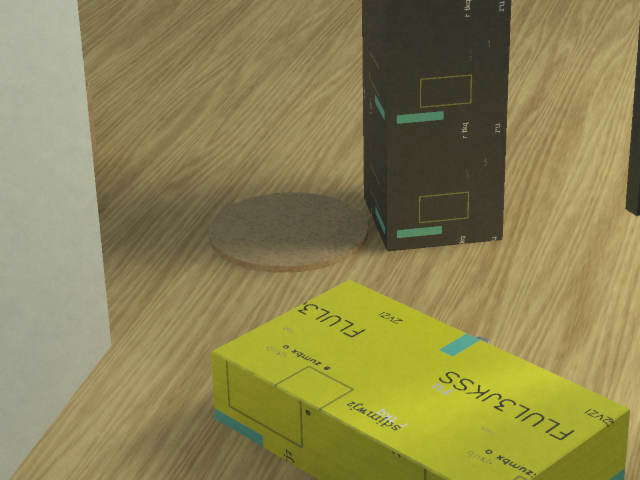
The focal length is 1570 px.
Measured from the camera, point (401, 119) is 84.6 centimetres away.
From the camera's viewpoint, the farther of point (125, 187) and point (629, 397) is point (125, 187).
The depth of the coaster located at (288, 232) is 89.8 centimetres.
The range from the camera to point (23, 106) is 67.4 centimetres.
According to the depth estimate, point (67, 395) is 75.4 centimetres from the camera.
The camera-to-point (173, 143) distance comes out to 102.0 centimetres.
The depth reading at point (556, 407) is 67.4 centimetres.
